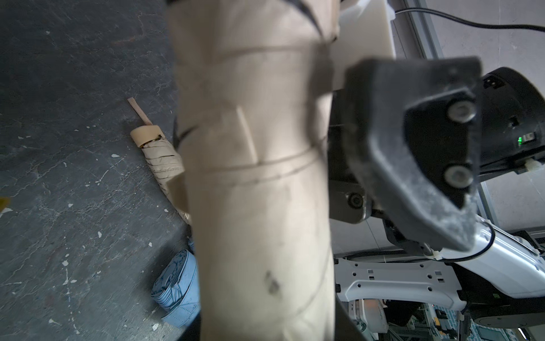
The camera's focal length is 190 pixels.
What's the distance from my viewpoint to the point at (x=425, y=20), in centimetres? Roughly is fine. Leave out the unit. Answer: 42
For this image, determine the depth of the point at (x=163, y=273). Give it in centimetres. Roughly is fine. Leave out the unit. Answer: 27
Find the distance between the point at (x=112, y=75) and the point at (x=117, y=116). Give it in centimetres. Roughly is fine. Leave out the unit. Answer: 7
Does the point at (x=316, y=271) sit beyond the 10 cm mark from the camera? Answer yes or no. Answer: No.
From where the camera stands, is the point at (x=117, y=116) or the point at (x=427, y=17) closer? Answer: point at (x=117, y=116)
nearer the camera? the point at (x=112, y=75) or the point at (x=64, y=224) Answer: point at (x=64, y=224)
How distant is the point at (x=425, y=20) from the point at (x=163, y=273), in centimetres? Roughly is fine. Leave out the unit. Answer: 68
